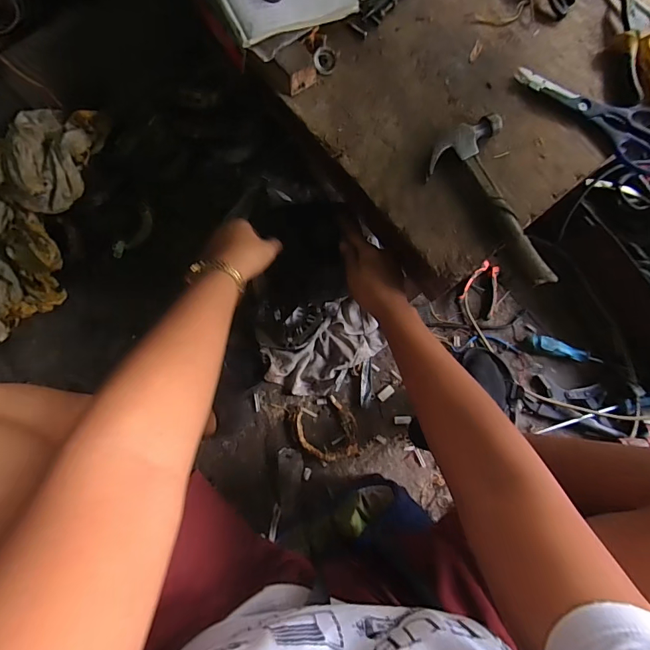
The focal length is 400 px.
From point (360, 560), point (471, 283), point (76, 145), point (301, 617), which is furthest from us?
point (471, 283)

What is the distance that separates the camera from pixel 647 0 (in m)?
0.499

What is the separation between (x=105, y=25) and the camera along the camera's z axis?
60.8 cm

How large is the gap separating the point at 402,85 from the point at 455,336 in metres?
0.460

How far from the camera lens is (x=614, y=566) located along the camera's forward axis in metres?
0.274

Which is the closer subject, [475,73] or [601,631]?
[601,631]

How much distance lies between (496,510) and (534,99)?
0.475 meters

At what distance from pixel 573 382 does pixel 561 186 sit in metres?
0.456

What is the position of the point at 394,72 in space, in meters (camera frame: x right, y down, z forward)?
(0.088, -0.321, 0.487)

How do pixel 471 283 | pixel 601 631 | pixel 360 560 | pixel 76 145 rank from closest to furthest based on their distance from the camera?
1. pixel 601 631
2. pixel 360 560
3. pixel 76 145
4. pixel 471 283

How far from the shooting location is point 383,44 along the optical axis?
492mm

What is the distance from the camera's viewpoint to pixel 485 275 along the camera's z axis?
0.778 m

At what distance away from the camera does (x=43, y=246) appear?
65.9cm

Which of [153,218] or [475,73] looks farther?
[153,218]

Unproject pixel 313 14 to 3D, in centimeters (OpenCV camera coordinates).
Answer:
(-1.4, -36.2, 44.4)

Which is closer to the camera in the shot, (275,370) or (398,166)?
(398,166)

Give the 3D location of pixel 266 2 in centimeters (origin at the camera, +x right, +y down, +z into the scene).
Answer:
(-6.7, -36.9, 43.6)

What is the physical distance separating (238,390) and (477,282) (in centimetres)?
50.2

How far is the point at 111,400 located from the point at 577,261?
0.811 meters

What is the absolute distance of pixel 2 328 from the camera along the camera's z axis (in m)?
0.698

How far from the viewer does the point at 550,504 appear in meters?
0.307

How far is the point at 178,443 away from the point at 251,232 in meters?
0.280

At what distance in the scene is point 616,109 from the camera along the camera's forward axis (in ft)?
1.551
